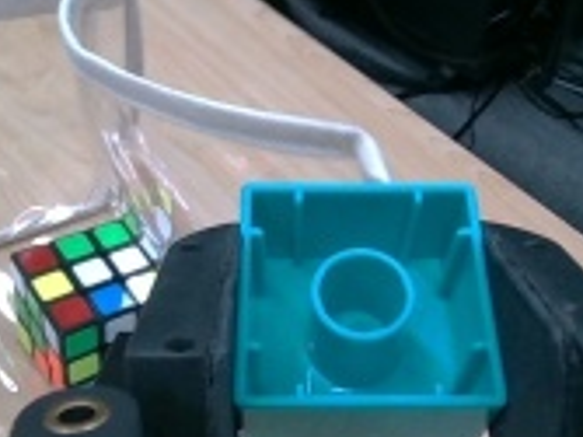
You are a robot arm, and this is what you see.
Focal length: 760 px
What's the depth of the spot at <389, 148> in this frame, in m? A rough figure will do.
Answer: 0.55
Give me the range from the camera to the spot at <553, 5>. In m, please. A rough figure will do.
Answer: 1.96
Please compute the straight-line distance between the spot at <553, 5> and the spot at <389, 148>. In m, please. A rough figure will do.
Answer: 1.61
The spot at <570, 319> is it farther from camera than the spot at <406, 64>?
Answer: No.
